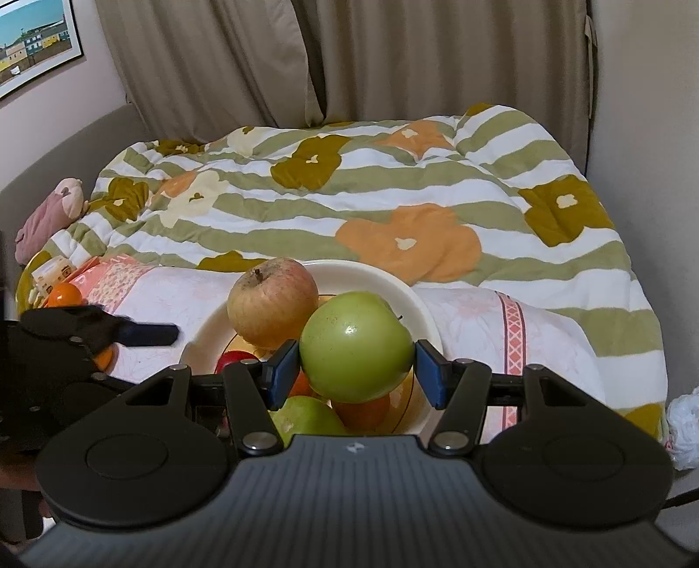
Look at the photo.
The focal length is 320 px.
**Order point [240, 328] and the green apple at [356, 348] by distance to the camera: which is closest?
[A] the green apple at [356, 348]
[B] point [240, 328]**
A

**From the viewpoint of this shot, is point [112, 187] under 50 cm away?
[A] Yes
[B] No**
B

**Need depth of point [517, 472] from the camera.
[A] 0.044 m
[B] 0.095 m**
A

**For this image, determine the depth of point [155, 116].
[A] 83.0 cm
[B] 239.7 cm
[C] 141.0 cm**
C

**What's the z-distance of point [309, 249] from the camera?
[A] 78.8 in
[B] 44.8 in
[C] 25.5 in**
C

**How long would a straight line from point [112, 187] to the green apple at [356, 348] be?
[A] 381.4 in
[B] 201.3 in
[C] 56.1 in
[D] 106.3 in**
C

